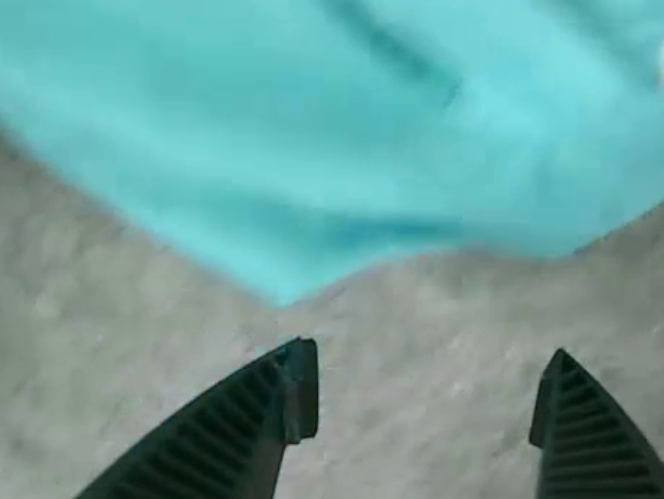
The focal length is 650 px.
**Question:** Are the camera and the point at (486, 52) separated by more than 7.6 cm? Write 1 for yes and 0 for no.
**Answer:** 1

**Question:** So how far away from us is the point at (650, 189) in this picture?
**Answer:** 17.1 cm

**Question:** depth from camera for the point at (545, 144)
**Answer:** 16.6 cm

**Question:** What's the depth to the point at (383, 297)?
**Answer:** 18.7 cm

**Question:** So how far away from us is the point at (470, 150) in this picture?
**Answer:** 16.7 cm

**Question:** How far away from the viewer does the point at (618, 335) sit?
**Answer:** 18.9 cm

**Question:** Camera-to-point at (450, 302) range?
**Answer:** 18.6 cm

